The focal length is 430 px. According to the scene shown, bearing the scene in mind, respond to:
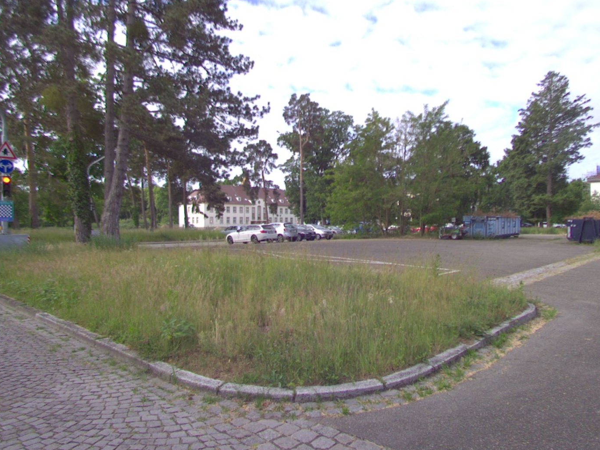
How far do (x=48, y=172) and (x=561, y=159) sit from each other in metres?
78.4

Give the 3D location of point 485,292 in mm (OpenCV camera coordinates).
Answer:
(3253, 1146, 7561)

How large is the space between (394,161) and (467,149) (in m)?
6.04

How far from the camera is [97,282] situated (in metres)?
8.08

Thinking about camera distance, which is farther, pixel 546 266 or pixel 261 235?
pixel 261 235

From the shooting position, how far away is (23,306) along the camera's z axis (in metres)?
8.38

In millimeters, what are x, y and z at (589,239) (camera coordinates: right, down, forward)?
(18469, 888, 27307)

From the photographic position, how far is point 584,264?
603 inches

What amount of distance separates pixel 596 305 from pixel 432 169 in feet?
81.0

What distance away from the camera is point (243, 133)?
24.5m

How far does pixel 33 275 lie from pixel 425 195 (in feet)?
91.6

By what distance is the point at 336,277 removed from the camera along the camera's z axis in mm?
7753

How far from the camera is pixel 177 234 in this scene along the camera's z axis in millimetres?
41510

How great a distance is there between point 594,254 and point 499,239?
946cm

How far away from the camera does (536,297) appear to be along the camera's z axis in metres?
8.23

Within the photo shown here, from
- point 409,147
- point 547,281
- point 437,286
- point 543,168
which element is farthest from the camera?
point 543,168

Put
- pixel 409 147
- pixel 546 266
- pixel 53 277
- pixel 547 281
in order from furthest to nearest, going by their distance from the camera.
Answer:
pixel 409 147
pixel 546 266
pixel 547 281
pixel 53 277

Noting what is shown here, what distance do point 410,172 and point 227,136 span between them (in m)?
14.1

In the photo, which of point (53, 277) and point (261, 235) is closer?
point (53, 277)

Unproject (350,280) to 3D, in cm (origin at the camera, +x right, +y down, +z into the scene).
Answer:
(85, 89, 724)

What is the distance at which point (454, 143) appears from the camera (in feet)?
105

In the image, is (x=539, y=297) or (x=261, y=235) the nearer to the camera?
(x=539, y=297)

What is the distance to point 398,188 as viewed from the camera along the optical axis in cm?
3061
